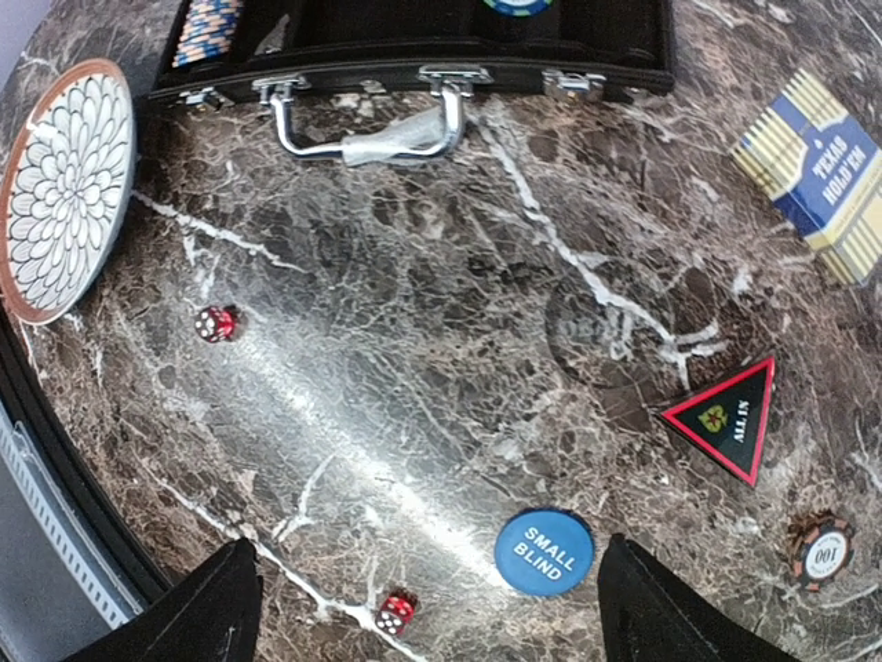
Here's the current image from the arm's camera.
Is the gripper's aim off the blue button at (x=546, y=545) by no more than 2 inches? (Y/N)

N

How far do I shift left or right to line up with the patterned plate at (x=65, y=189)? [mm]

left 294

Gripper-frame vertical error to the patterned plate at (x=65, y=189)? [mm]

up 65

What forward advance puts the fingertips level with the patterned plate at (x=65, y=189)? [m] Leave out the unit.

0.249

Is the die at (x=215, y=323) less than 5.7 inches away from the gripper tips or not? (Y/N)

N

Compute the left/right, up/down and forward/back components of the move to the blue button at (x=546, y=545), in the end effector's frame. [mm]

right 56 / down 95 / forward 81

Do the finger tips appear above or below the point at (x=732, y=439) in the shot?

below

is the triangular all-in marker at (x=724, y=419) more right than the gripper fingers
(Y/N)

Y

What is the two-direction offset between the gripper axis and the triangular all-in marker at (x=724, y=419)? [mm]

right 131 / down 26

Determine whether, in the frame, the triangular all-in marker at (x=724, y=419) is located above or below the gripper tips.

above

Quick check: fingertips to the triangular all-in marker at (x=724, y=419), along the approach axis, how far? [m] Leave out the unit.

0.084

